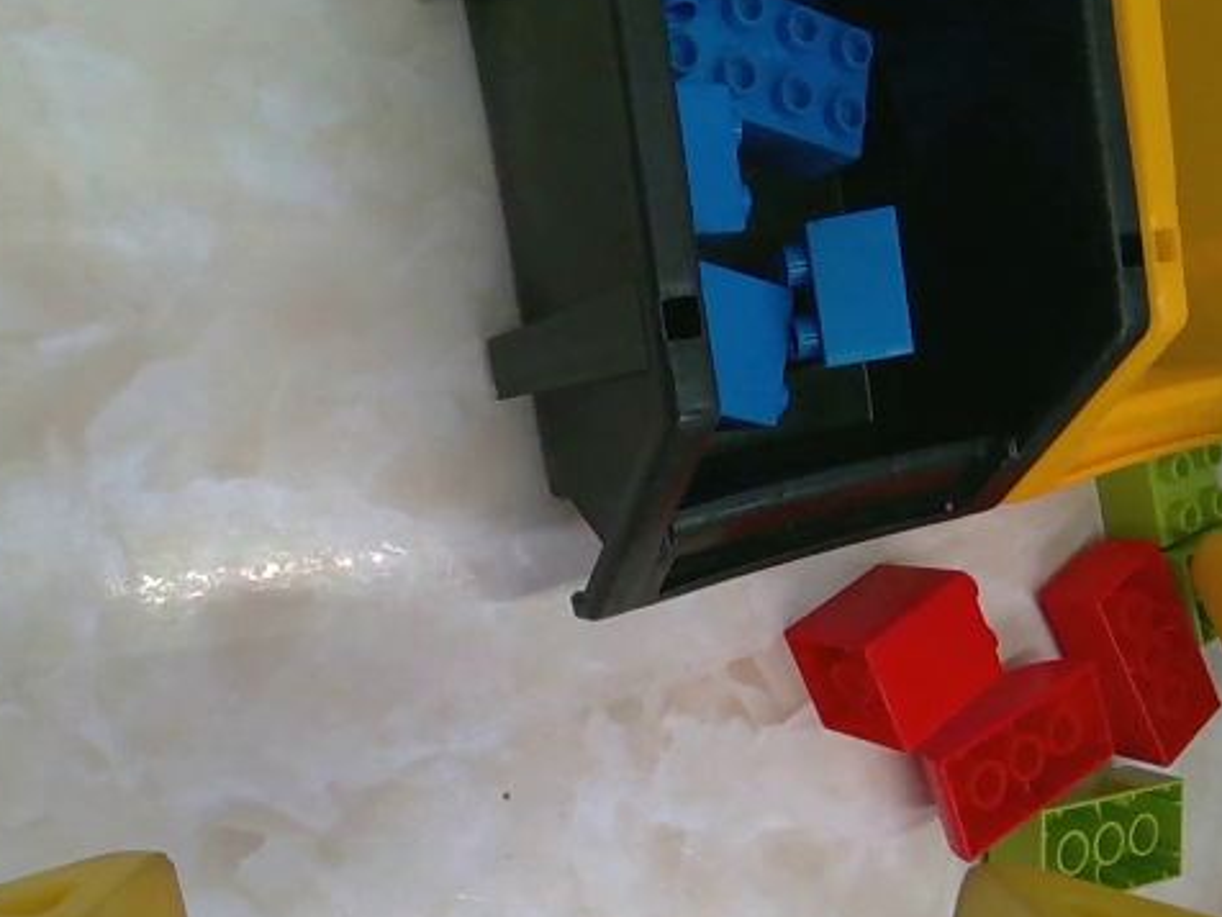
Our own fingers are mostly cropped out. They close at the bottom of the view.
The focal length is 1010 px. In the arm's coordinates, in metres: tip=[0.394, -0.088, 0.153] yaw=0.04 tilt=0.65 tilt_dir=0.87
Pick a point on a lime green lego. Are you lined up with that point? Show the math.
Lime green lego: pixel (1174, 497)
Spot straight below the gripper: (276, 704)
Offset right in the picture ≈ 0.267 m
Offset up in the picture ≈ 0.050 m
Picture right, in the arm's axes = (cos(yaw), sin(yaw)) = (cos(0.04), sin(0.04)) = (0.999, 0.040)
Picture up, in the arm's axes = (-sin(yaw), cos(yaw)) = (-0.040, 0.999)
Move = offset right × picture right + offset up × picture up = 0.267 × (0.999, 0.040) + 0.050 × (-0.040, 0.999) = (0.265, 0.061) m
New position = tip + move = (0.394, -0.088) + (0.265, 0.061) = (0.659, -0.027) m
Distance to move = √(0.265² + 0.061²) = 0.272 m
Lined up (within 0.02 m)? 0.272 ≥ 0.02, so no
